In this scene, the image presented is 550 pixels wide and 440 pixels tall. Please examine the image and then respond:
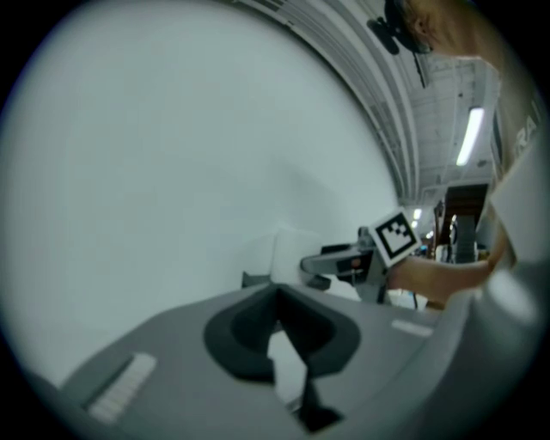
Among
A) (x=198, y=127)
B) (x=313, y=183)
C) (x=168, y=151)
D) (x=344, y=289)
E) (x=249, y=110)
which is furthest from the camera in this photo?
(x=344, y=289)

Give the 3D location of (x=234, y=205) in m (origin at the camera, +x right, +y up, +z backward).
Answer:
(-0.077, 0.026, -0.232)

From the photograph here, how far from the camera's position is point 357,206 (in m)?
0.580

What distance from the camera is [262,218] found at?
0.267 metres

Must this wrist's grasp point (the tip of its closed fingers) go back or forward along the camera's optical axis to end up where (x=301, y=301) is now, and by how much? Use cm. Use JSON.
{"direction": "back", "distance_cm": 3.5}

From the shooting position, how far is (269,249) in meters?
0.274

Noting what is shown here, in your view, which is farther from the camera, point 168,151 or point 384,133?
point 384,133

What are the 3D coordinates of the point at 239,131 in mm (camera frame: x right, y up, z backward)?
(-77, 187, -237)

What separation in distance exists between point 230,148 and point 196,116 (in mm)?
95

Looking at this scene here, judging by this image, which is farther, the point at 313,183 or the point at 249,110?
the point at 313,183

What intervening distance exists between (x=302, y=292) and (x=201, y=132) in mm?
286

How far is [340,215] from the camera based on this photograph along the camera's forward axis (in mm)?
470

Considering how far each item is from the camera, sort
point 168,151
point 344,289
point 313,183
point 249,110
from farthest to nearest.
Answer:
1. point 344,289
2. point 313,183
3. point 249,110
4. point 168,151

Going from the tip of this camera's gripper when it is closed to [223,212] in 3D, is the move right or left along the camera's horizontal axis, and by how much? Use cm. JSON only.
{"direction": "left", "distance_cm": 10.1}

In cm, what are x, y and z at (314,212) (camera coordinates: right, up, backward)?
(11.1, 2.0, -36.8)

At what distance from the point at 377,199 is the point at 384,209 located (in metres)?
0.323

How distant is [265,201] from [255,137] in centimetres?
15.0

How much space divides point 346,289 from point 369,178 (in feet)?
2.405

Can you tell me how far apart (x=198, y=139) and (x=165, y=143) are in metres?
0.059

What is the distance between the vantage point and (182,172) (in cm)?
17.9

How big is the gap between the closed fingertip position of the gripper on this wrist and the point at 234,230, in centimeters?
15.1

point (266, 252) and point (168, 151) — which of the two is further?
point (266, 252)

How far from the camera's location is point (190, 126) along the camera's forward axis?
0.180 meters

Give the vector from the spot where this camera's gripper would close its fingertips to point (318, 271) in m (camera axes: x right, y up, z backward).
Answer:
(0.060, -0.030, -0.085)

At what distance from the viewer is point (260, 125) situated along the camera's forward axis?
0.268 m

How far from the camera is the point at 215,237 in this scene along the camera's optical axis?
21.0 cm

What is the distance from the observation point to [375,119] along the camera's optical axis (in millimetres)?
934
